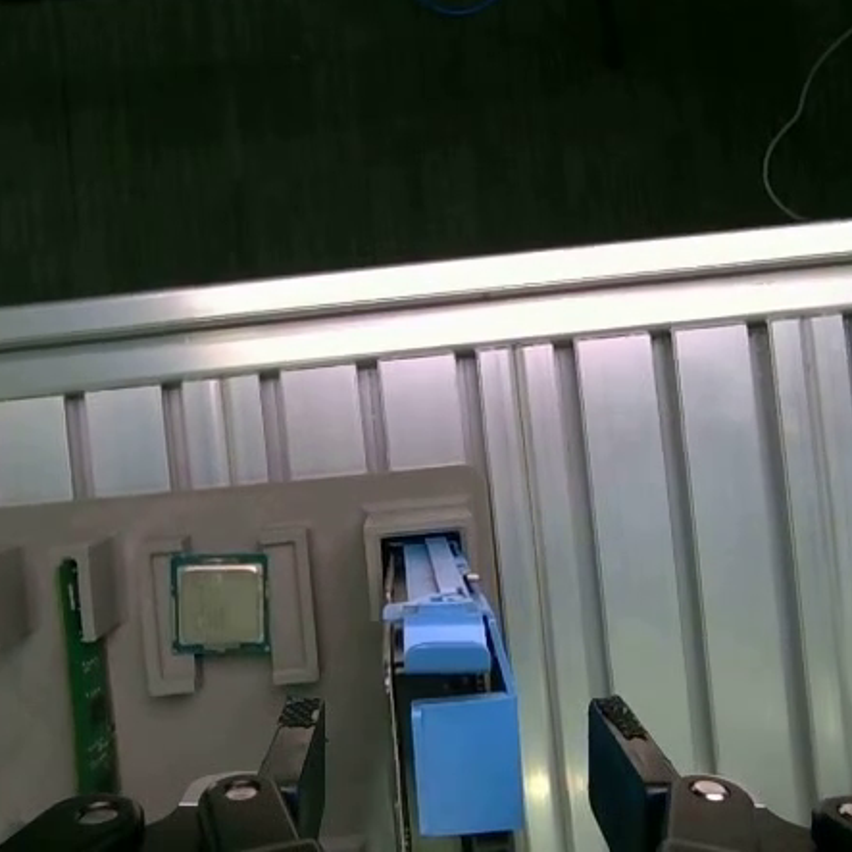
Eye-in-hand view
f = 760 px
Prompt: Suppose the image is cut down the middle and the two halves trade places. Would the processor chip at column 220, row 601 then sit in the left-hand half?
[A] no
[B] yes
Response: A

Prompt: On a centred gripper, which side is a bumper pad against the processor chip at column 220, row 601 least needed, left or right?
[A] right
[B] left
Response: A

